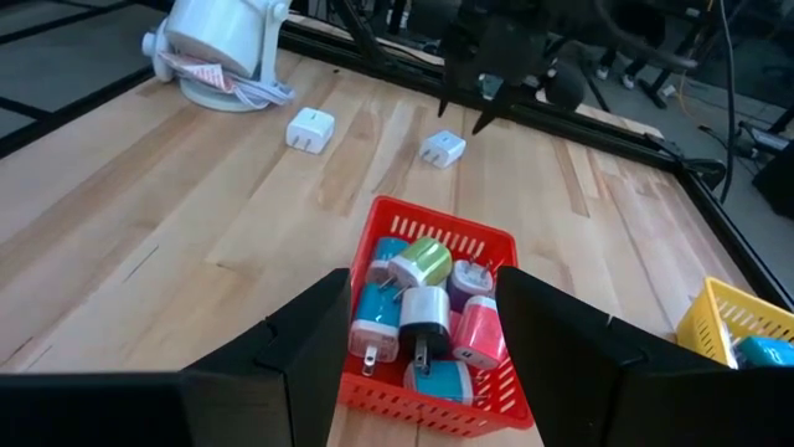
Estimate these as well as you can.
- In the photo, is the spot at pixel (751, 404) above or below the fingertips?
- Below
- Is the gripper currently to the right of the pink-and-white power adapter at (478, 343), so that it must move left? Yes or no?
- No
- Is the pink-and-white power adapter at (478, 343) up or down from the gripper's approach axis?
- Down
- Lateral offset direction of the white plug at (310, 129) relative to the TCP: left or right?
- Left
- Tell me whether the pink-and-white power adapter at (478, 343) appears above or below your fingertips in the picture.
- Below
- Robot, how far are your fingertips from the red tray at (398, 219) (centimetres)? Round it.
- Approx. 21 cm
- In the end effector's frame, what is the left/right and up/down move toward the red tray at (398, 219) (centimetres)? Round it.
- Left by 1 cm, then down by 5 cm
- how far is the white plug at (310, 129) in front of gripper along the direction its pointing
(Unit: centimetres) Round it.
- Approx. 33 cm
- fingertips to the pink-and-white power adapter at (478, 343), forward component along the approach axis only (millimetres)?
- Approx. 101 mm
